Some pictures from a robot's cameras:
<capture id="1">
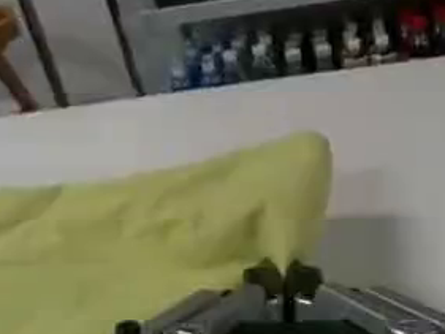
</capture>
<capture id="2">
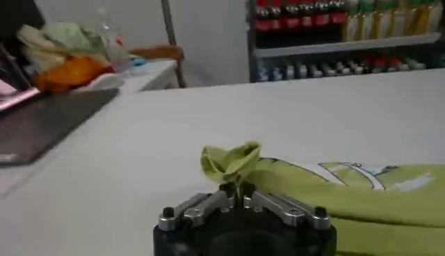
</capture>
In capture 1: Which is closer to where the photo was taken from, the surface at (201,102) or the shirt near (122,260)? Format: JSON {"result": "shirt near (122,260)"}
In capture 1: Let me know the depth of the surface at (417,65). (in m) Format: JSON {"result_m": 0.481}
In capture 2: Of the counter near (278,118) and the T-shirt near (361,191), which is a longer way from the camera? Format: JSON {"result": "counter"}
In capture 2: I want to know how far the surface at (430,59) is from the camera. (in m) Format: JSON {"result_m": 1.194}
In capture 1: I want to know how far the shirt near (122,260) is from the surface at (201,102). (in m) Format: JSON {"result_m": 0.244}
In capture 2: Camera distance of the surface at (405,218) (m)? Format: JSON {"result_m": 0.212}
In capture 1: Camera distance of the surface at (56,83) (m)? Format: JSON {"result_m": 2.066}
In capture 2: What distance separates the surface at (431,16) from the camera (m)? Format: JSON {"result_m": 1.094}
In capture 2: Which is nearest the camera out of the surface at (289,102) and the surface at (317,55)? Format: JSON {"result": "surface at (289,102)"}
